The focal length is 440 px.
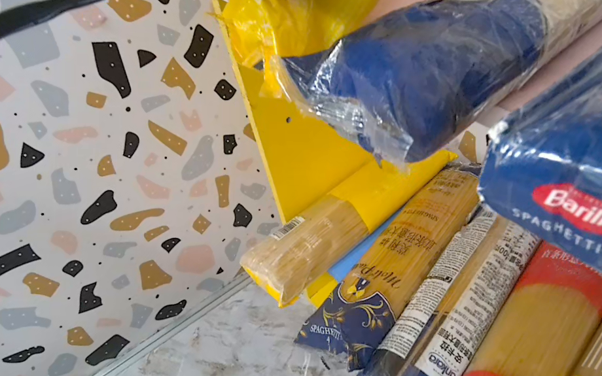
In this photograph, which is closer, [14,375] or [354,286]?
[354,286]

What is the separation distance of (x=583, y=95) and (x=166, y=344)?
2.057 feet

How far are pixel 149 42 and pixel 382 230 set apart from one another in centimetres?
33.2

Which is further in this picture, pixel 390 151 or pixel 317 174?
pixel 317 174

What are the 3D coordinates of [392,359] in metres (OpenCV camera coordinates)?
(0.080, 0.139, 0.359)

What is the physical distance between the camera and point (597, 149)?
104 millimetres

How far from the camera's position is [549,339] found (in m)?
0.333

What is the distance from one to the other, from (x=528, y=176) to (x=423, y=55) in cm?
5.8

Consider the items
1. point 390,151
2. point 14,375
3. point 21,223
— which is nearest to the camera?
point 390,151

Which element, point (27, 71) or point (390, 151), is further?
point (27, 71)

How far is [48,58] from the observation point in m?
0.508

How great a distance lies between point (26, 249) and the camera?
57.1 centimetres

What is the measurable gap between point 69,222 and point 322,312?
35.5cm

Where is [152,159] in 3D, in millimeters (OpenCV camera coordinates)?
(-184, -29, 608)

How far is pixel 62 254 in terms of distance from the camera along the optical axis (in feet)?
1.950

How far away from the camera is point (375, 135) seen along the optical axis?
6.17 inches

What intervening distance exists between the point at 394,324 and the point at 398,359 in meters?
0.043

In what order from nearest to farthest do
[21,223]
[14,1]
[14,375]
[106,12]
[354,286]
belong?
[354,286] < [14,1] < [106,12] < [21,223] < [14,375]

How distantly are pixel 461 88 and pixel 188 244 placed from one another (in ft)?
1.917

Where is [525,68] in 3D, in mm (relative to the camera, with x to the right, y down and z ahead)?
(92, -45, 176)

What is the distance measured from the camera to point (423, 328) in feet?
1.219

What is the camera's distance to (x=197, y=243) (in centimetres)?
69.6

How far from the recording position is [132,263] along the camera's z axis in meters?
0.651
